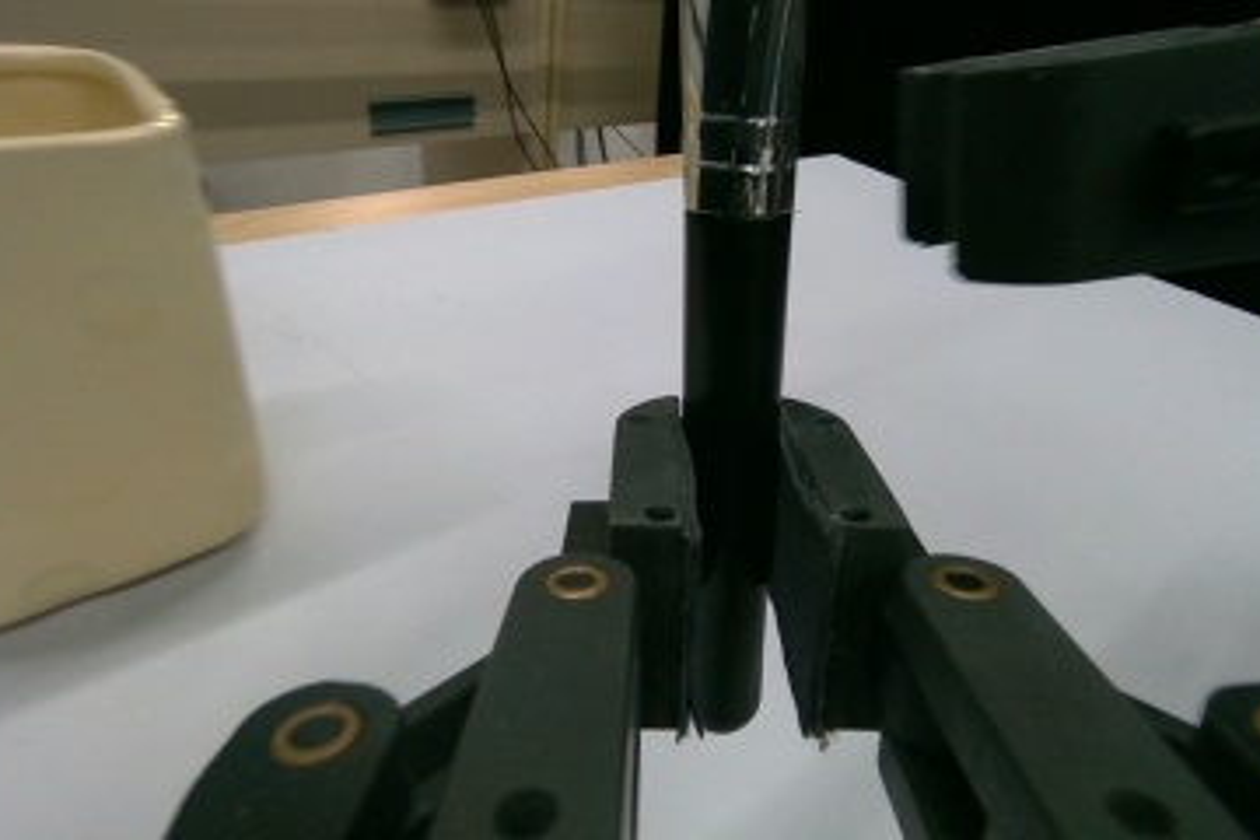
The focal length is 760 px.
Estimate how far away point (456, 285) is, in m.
0.346
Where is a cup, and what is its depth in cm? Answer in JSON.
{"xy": [47, 351], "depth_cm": 14.5}
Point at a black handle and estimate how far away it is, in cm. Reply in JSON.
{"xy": [729, 316], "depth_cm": 7.9}
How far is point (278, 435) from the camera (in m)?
0.245
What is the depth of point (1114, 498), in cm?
26.4
